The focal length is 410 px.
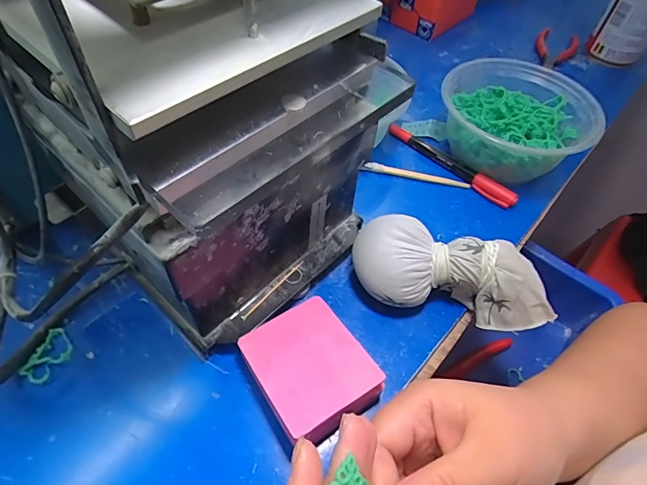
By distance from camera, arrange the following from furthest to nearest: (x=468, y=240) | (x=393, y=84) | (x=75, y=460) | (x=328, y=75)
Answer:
(x=393, y=84) → (x=468, y=240) → (x=75, y=460) → (x=328, y=75)

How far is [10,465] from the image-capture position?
0.749ft

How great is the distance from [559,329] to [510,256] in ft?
0.76

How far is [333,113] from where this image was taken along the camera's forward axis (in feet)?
0.78

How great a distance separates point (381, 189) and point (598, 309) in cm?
25.2

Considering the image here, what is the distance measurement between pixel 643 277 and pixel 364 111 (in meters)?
0.67

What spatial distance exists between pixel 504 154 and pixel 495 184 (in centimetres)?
3.1

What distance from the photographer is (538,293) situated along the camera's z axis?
0.28 metres

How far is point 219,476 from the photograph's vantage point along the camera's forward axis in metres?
0.23

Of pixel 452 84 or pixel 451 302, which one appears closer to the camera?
pixel 451 302

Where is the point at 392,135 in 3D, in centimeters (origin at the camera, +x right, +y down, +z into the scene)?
(7.0, -10.8, 41.1)

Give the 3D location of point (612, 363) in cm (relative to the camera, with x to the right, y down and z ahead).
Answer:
(18.4, 7.7, 26.0)

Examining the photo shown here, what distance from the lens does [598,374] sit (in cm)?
24.8

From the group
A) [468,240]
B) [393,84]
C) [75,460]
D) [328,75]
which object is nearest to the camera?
[328,75]

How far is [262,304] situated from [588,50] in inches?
21.53

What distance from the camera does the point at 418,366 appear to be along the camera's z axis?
27.5 centimetres

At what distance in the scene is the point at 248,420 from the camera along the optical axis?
0.25 metres

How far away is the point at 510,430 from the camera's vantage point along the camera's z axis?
181mm

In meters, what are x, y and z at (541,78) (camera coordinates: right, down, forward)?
(0.211, -0.159, 0.395)

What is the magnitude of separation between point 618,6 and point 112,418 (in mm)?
648

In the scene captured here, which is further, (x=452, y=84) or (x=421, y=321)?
(x=452, y=84)

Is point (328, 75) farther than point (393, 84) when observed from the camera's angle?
No

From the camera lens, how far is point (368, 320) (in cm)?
29.2
